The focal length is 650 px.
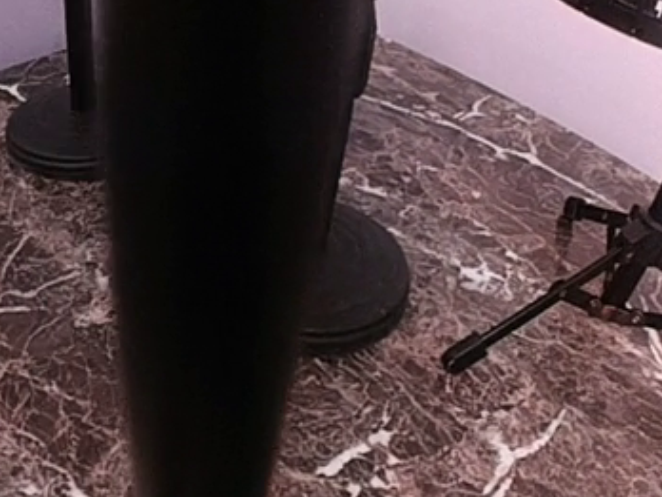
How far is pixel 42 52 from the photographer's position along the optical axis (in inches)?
21.57

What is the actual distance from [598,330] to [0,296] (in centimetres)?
32.0

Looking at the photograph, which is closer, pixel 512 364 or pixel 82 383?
pixel 82 383

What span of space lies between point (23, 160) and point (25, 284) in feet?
0.353

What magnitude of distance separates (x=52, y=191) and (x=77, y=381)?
5.77 inches

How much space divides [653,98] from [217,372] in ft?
1.840

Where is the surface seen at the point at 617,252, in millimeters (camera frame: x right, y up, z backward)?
(144, 0, -308)

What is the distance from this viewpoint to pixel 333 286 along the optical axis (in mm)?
314

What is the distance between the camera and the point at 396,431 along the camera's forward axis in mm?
275

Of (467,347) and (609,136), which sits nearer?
(467,347)

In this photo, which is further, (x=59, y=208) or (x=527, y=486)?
(x=59, y=208)

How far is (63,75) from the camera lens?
0.480 m

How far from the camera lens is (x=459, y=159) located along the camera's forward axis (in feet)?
1.521

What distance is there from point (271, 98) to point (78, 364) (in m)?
0.267

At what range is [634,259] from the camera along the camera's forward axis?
305mm

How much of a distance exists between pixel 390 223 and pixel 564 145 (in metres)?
0.215

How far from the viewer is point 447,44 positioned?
62.3 centimetres

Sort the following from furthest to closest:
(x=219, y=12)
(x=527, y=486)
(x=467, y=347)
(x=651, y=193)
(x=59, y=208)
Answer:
(x=651, y=193) > (x=59, y=208) > (x=467, y=347) > (x=527, y=486) > (x=219, y=12)

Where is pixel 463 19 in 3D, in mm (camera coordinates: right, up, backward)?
(131, 220, -599)

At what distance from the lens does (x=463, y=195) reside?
0.427 m

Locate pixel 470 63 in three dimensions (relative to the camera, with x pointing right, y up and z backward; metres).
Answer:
(0.138, 0.180, -0.614)

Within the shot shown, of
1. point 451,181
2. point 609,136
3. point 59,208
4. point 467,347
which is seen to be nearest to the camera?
point 467,347

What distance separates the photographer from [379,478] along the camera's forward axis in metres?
0.255
